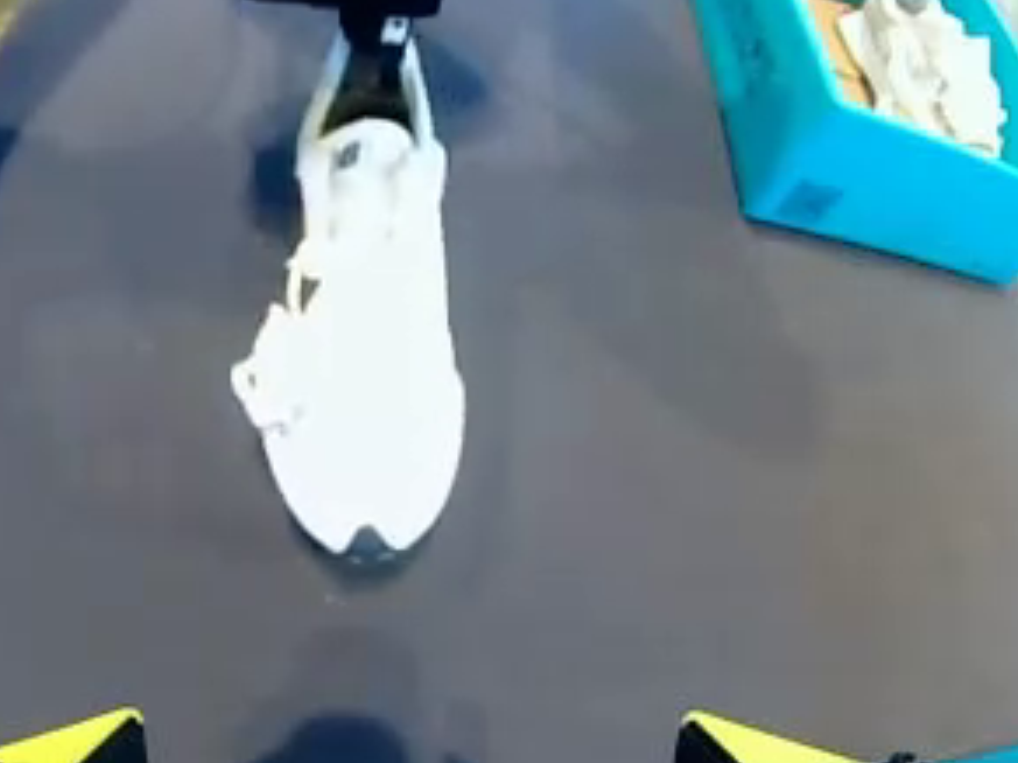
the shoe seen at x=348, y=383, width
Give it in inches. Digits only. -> 4
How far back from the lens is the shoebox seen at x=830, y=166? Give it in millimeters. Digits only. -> 424
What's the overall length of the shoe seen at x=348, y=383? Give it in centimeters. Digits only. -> 21
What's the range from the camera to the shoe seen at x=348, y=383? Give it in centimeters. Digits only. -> 35
